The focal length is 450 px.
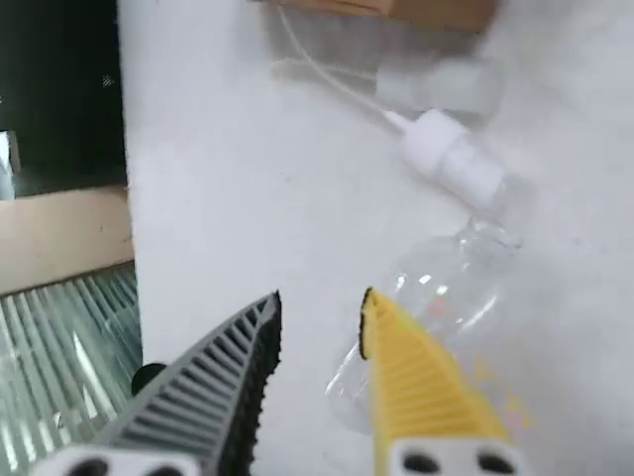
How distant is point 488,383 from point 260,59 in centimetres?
19.1

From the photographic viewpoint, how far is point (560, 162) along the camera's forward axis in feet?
0.470

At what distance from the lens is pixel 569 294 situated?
0.487ft

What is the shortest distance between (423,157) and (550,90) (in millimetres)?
43

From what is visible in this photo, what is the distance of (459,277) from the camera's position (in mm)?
174

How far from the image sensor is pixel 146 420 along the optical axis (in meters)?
0.086

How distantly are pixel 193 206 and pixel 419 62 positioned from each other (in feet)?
0.675

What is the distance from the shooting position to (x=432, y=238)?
0.182 m

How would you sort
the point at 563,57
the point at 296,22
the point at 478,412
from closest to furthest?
the point at 478,412 < the point at 563,57 < the point at 296,22

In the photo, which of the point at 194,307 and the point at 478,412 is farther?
the point at 194,307

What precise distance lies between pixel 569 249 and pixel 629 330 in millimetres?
29

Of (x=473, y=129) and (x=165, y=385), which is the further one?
(x=473, y=129)

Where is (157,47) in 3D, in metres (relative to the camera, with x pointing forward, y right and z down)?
(0.324, -0.107, -0.133)

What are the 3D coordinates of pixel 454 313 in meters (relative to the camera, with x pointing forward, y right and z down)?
(0.180, 0.059, 0.032)

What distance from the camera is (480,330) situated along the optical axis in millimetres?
174

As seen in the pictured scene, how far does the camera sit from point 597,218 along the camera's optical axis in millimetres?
138

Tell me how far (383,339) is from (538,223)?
7.6cm

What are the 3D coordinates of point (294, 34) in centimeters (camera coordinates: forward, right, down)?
(22.0, -0.6, -9.7)

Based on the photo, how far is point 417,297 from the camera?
193 millimetres

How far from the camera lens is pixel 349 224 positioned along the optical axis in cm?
21.5

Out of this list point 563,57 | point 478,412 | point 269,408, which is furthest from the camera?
point 269,408

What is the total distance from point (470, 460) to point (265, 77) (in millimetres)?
211

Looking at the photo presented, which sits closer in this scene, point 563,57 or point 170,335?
point 563,57
